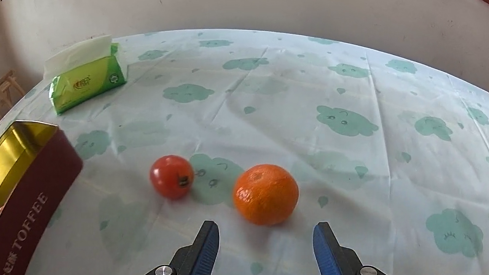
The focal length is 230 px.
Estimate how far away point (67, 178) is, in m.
0.168
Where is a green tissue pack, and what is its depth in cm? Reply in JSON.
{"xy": [87, 81], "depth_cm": 25.7}
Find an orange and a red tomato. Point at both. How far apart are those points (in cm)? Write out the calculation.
Orange: pixel (266, 194), depth ≈ 13.5 cm
Red tomato: pixel (171, 177), depth ≈ 15.2 cm
Gap across the image ≈ 6.5 cm
Depth gap = 15.2 - 13.5 = 1.7 cm
Straight-line distance = sqrt(gap across the image^2 + depth gap^2) = sqrt(6.5^2 + 1.7^2) = 6.7 cm
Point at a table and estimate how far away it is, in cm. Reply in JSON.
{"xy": [378, 137], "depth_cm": 21.1}
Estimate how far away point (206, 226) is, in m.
0.109
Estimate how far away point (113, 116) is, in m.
0.241
